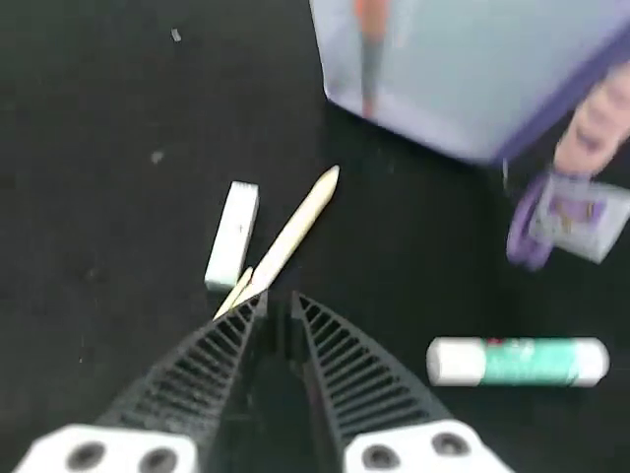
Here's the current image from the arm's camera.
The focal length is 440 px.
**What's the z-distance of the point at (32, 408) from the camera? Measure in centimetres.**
Approximately 21.1 cm

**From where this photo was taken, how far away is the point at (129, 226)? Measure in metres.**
Approximately 0.256 m

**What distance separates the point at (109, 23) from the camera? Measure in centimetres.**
Approximately 32.4 cm

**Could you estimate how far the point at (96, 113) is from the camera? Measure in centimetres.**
Approximately 28.7 cm

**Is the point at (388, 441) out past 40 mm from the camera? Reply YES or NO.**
YES

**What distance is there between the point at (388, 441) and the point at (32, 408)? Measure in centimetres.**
Approximately 20.6 cm

